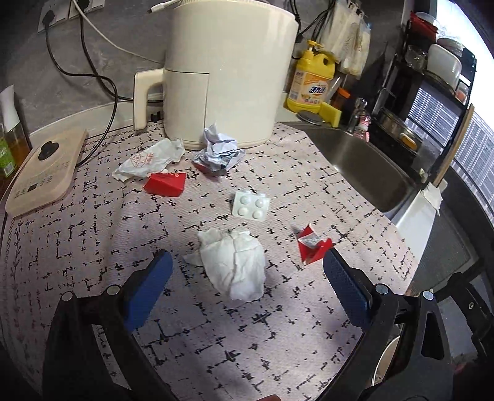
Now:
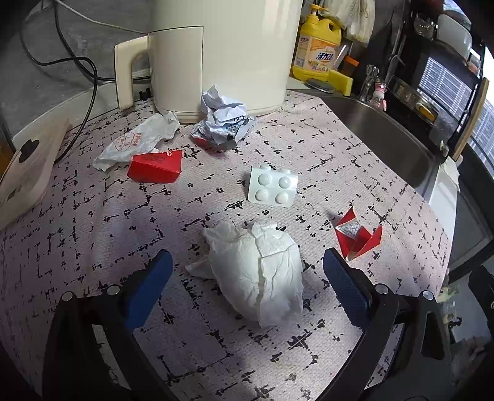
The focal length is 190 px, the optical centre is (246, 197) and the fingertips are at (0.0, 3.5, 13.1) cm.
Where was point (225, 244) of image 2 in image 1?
[212, 243]
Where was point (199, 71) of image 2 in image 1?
[203, 109]
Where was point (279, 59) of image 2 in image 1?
[269, 101]
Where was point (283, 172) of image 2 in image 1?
[259, 196]
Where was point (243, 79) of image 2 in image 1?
[238, 118]
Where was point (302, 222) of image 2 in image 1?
[271, 233]
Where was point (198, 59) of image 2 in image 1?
[203, 100]
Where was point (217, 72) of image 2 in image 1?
[218, 111]
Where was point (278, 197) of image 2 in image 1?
[254, 214]
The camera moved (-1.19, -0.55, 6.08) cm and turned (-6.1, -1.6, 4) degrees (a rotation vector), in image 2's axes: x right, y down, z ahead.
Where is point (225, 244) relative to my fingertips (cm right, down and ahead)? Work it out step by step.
Match in image 1: (212, 243)
Lens distortion: small
With the camera's turn undone = (212, 243) rotated by (6.1, 1.6, -4) degrees = (221, 224)
Disparity in y = 224 − 244 = -20 px
Pixels from centre = 224 − 197 = 27 px
Depth = (focal length × move down − pixels from centre × move ahead) ÷ disparity = (190 × (-0.55) − 27 × 6.08) ÷ (-20) = (-104.5 − 164.16) ÷ (-20) = -268.66 ÷ (-20) = 13.4 cm
Right of the camera = (x − centre x) × depth ÷ focal length = (225 − 246) × 13.4 ÷ 190 = -1.5 cm
Down from the camera = (y − centre y) × depth ÷ focal length = (244 − 197) × 13.4 ÷ 190 = 3.3 cm
From the fingertips = (right, down, depth) − fingertips = (-1.5, 3.3, 13.4) − (0.0, 3.5, 13.1) = (-1.5, -0.2, 0.3) cm
If I closed now, would that point be between the fingertips? yes
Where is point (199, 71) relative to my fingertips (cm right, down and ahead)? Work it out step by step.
Match in image 1: (203, 109)
Lens distortion: too large to triangulate
Depth ≈ 17.4 cm
Right of the camera ≈ -5.3 cm
Down from the camera ≈ -14.1 cm
From the fingertips = (right, down, depth) − fingertips = (-5.3, -14.1, 17.4) − (0.0, 3.5, 13.1) = (-5.3, -17.6, 4.3) cm
If I closed now, would that point be between the fingertips? no
